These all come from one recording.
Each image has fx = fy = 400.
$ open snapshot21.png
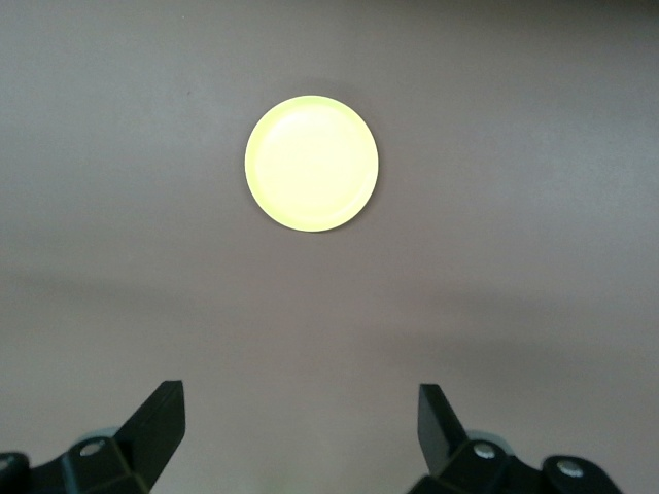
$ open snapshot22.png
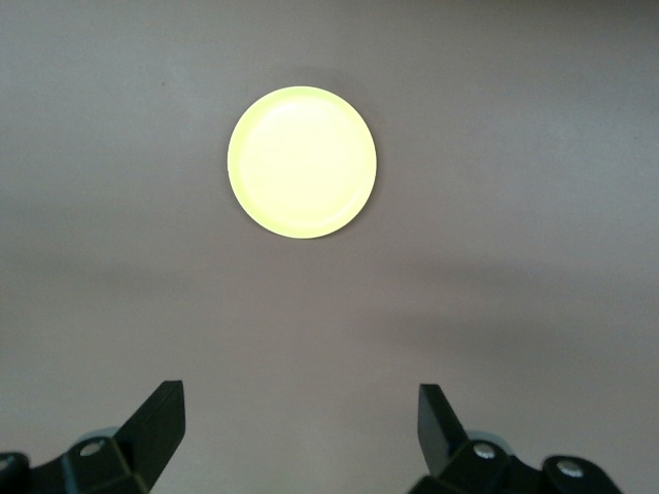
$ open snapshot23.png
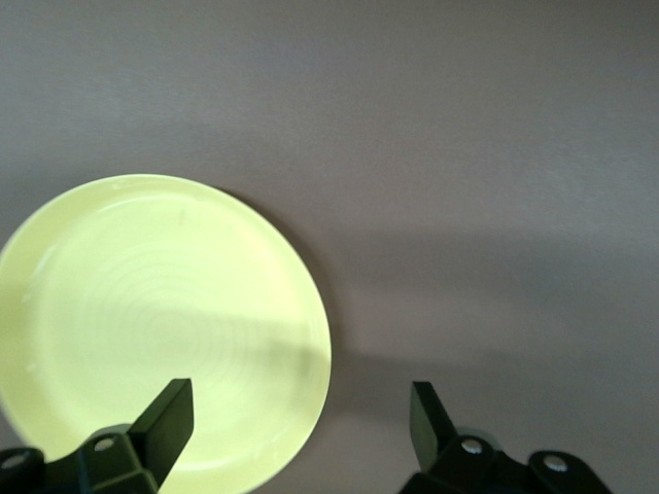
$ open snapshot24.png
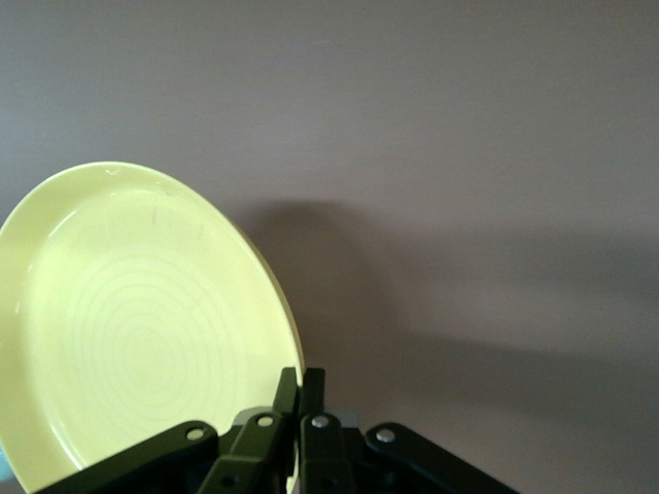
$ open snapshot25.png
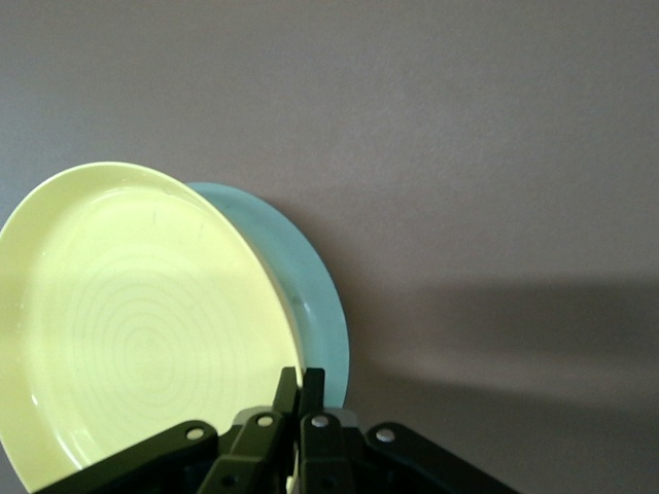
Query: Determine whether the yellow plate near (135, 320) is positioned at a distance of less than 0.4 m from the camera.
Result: Yes
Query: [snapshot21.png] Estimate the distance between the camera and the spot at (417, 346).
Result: 0.61 m
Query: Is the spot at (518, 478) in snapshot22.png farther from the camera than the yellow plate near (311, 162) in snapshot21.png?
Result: No
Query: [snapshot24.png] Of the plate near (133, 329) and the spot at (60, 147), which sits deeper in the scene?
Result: The spot at (60, 147)
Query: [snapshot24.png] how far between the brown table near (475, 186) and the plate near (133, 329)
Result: 0.20 m
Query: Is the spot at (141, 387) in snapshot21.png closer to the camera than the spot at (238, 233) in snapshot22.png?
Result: No
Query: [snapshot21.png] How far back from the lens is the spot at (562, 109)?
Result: 0.55 m
